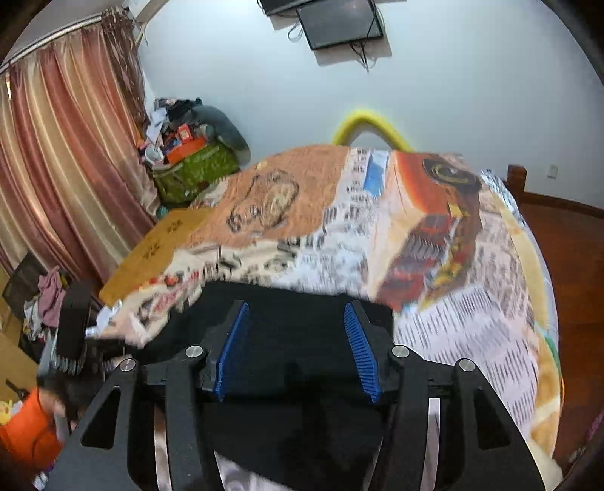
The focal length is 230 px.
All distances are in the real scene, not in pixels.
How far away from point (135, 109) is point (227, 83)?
90.9 centimetres

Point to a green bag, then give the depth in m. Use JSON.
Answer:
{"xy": [192, 170], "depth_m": 1.360}

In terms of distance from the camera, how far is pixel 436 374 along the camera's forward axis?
0.063 meters

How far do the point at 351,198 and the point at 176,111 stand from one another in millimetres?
1506

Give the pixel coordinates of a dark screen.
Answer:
[339,22]

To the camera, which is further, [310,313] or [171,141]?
[171,141]

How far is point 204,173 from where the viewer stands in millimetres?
1434

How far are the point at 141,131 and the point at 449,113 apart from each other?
88.05 inches

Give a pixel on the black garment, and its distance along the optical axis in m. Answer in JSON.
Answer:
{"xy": [302, 324], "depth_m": 0.249}

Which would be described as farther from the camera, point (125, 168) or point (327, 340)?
point (125, 168)

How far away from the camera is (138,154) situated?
4.837 ft

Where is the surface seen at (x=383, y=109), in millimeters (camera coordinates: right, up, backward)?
(485, 772, -1034)

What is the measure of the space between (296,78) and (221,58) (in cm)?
57.6

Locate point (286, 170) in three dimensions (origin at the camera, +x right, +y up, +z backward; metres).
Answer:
(-0.023, 0.229, -0.638)

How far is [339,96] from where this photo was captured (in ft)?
3.562

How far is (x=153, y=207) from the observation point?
1.584m

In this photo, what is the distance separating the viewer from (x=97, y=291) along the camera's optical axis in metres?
1.243

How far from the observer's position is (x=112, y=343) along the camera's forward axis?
21.0cm

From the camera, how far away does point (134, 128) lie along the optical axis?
142.2 cm

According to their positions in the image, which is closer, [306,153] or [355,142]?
[306,153]
